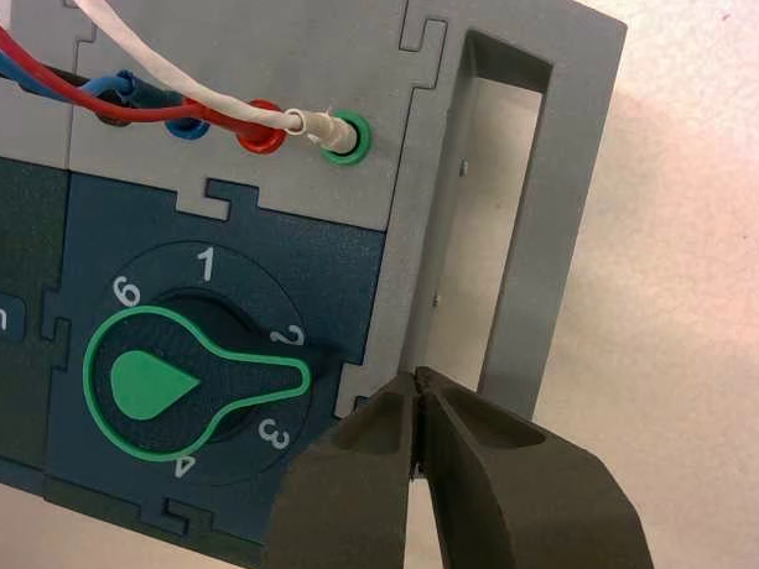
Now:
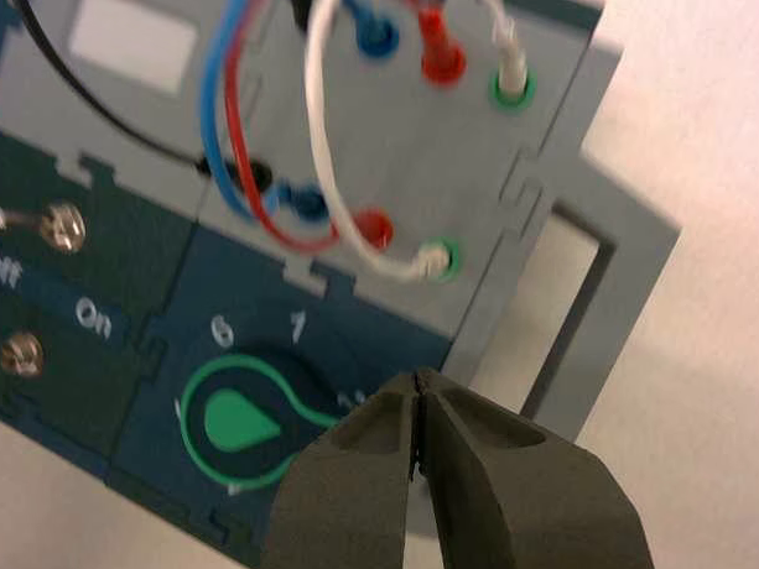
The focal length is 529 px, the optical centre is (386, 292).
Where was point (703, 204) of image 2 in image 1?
[645, 288]
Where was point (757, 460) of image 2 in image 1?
[683, 558]
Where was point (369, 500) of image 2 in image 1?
on the gripper
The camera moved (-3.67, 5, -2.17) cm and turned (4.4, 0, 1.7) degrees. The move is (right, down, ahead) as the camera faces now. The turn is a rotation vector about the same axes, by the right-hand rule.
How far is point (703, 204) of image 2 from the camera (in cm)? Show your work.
In image 1: (645, 288)
Lens distortion: small
With the camera's turn undone = (645, 288) rotated by (-4.4, 0, -1.7) degrees = (646, 321)
Disparity in y = 321 - 204 = 117 px
Pixels from centre = 321 - 292 = 29 px
Depth = (focal length * move down - pixels from centre * move ahead) / disparity = (529 * 5 - 29 * (-2.17)) / 117 = (2645 - (-62.93)) / 117 = 2707.93 / 117 = 23.1 cm
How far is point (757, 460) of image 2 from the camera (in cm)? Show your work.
In image 1: (683, 558)
Lens distortion: small
With the camera's turn undone = (683, 558) rotated by (-4.4, 0, -1.7) degrees = (704, 602)
Disparity in y = 602 - 460 = 142 px
Pixels from centre = 602 - 292 = 310 px
Depth = (focal length * move down - pixels from centre * move ahead) / disparity = (529 * 5 - 310 * (-2.17)) / 142 = (2645 - (-672.7)) / 142 = 3317.7 / 142 = 23.4 cm
